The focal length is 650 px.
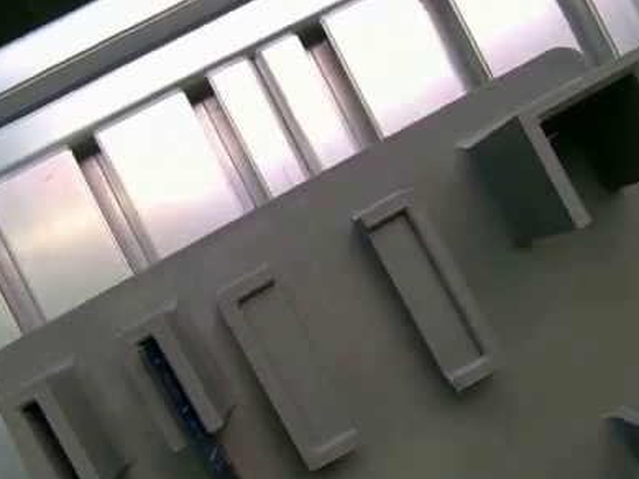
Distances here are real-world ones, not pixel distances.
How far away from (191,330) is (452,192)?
0.293ft

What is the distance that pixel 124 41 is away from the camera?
0.203m

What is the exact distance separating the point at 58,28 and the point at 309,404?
0.138m

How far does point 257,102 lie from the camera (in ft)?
0.678

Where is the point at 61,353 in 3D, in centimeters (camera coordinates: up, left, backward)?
(-3.4, 7.8, -18.9)

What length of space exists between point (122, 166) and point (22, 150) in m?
0.031

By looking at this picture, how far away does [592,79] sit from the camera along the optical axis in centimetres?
17.0

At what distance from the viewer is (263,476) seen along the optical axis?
7.52 inches

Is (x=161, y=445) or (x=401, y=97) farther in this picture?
(x=401, y=97)

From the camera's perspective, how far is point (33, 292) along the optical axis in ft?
0.640

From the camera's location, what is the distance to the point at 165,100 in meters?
0.203

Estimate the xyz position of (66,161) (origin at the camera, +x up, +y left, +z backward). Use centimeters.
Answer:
(2.4, 7.8, -19.9)

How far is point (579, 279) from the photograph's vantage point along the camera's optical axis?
0.668 feet

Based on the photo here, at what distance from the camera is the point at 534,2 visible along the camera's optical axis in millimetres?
216

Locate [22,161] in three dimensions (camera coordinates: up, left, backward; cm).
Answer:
(2.4, 9.2, -19.9)

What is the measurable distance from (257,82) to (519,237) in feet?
0.307

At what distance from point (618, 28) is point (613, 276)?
3.13 inches

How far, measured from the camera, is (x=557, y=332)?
201 millimetres

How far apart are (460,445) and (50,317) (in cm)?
13.2
